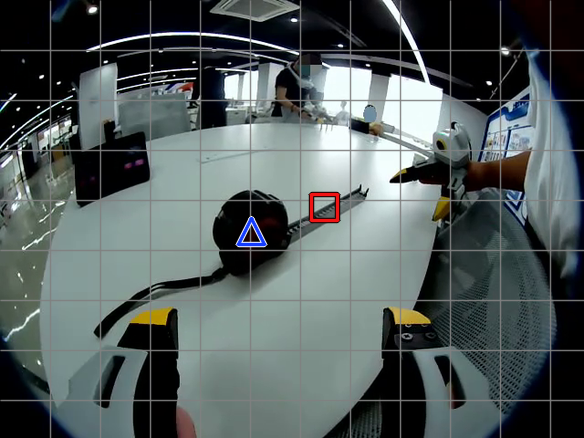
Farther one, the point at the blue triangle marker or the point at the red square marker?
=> the point at the red square marker
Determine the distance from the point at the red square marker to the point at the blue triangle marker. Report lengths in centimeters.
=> ~19.2 cm
